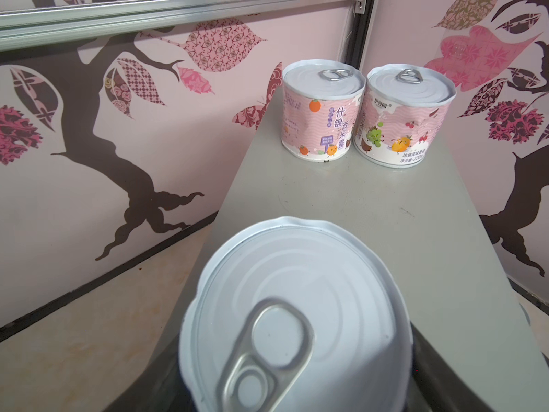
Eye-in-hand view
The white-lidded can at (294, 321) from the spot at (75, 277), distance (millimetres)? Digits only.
627
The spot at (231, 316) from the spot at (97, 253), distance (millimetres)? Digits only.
582
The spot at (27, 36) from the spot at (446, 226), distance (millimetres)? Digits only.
472
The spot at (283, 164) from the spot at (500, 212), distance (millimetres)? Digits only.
598
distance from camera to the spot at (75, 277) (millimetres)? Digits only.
529
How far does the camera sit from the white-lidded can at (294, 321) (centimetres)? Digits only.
7.7
